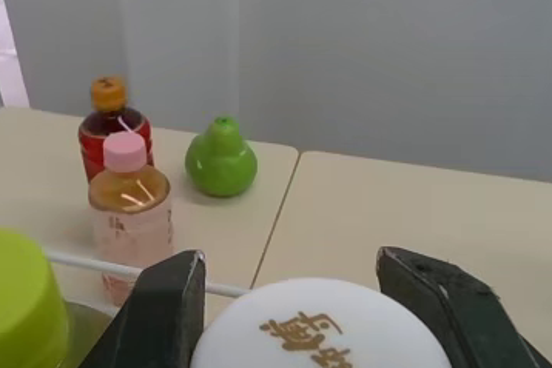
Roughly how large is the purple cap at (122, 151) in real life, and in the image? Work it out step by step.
Actual span ≈ 2.9 cm
Edges: (104, 151), (145, 151)
Span in the image = 145 - 104 = 41 px
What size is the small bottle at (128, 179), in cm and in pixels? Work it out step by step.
Actual span ≈ 10.1 cm
Edges: (125, 132), (134, 266)
Span in the image = √((134 - 125)² + (266 - 132)²) = 134 px
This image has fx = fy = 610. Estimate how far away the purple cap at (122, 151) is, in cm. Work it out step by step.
Depth = focal length · actual span / span in the image = 610 · 2.9 / 41 = 43.1 cm
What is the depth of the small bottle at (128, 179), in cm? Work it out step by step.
Depth = focal length · actual span / span in the image = 610 · 10.1 / 134 = 46.0 cm
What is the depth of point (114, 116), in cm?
47.4
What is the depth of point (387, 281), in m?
0.095
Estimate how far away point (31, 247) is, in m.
0.106
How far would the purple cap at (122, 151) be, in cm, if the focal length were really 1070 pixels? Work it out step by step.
Depth = focal length · actual span / span in the image = 1070 · 2.9 / 41 = 75.7 cm
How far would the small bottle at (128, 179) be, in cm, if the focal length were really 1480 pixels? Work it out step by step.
Depth = focal length · actual span / span in the image = 1480 · 10.1 / 134 = 111.6 cm
